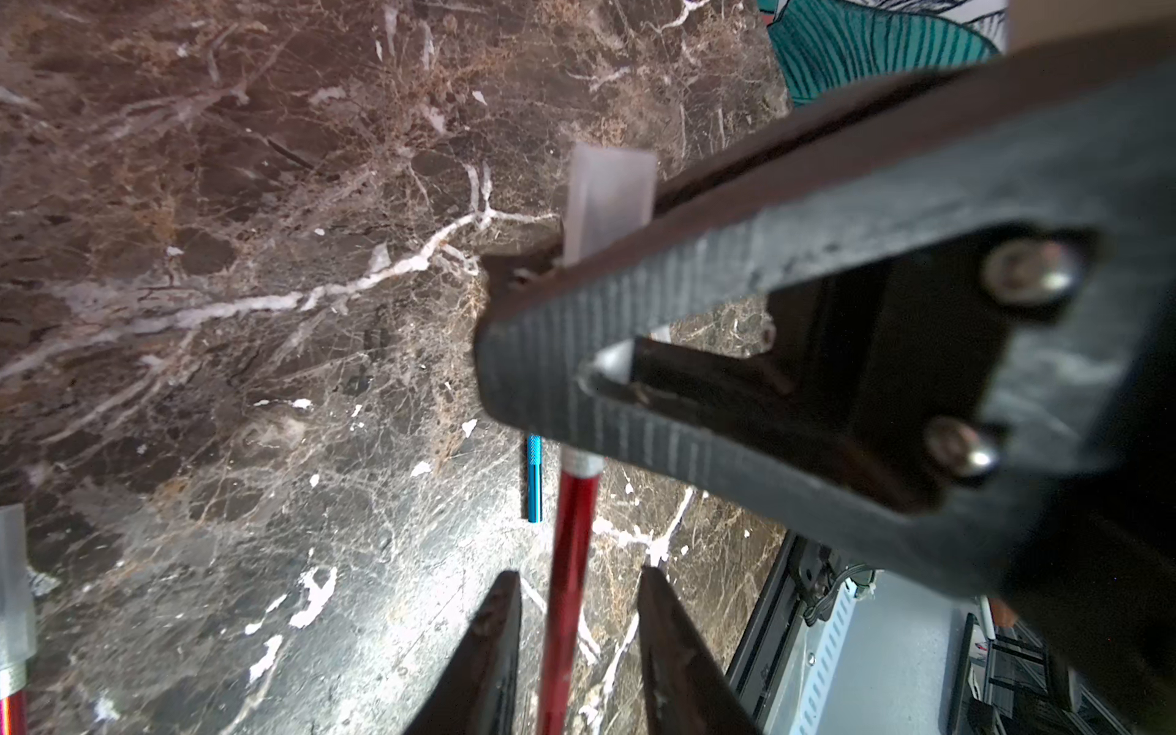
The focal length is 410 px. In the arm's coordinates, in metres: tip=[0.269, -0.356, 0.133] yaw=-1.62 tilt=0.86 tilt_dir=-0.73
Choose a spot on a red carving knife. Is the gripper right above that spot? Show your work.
Red carving knife: at (570, 541)
Spot straight below the gripper: (427, 511)
Error right in the image: about -0.012 m, after correcting for the viewing angle (in raw pixels, the point is right of the landing spot)
Error up in the image: about 0.014 m, after correcting for the viewing angle (in raw pixels, the point is below the landing spot)
Image right, in the arm's axes = (cos(yaw), sin(yaw)) = (cos(-1.62), sin(-1.62)) = (-0.049, -0.999)
Image up, in the arm's axes = (-sin(yaw), cos(yaw)) = (0.999, -0.049)
Move = error right * image right + error up * image up = -0.012 * (-0.049, -0.999) + 0.014 * (0.999, -0.049) = (0.015, 0.011) m
Target = tip + move = (0.269, -0.356) + (0.015, 0.011) = (0.284, -0.345) m
Length of the move = sqrt(0.015^2 + 0.011^2) = 0.019 m
Lined up (within 0.02 m)? 0.019 < 0.02, so yes
